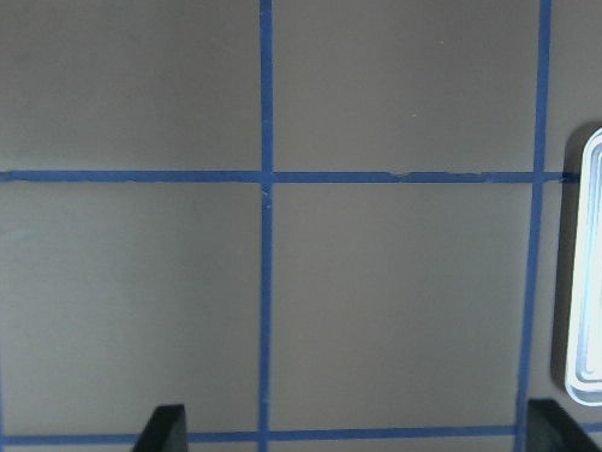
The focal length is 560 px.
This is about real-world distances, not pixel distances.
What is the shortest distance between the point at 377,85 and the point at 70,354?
1.173 ft

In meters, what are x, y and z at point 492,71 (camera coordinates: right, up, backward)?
(0.164, 0.132, -0.473)

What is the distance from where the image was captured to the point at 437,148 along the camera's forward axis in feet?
1.584

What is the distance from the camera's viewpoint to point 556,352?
1.704 feet

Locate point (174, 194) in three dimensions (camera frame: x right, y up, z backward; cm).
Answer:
(-10.8, 2.7, -48.1)

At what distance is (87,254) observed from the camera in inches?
19.19

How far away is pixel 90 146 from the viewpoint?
47.1 centimetres

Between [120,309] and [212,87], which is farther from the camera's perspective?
[120,309]

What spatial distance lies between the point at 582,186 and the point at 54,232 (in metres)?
0.462

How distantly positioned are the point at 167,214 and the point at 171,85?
0.109 m

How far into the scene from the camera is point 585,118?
483mm

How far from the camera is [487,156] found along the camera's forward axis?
48.6 cm

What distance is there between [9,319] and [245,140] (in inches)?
10.24

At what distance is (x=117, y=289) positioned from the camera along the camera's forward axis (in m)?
0.494

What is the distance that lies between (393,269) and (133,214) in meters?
0.232

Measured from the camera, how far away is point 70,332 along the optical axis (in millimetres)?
499

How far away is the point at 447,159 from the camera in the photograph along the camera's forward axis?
485mm

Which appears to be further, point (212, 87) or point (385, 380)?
point (385, 380)

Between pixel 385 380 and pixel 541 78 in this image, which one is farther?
pixel 385 380

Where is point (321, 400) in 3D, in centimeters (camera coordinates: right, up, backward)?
(1.9, -16.1, -51.9)

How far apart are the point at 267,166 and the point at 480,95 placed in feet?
0.633
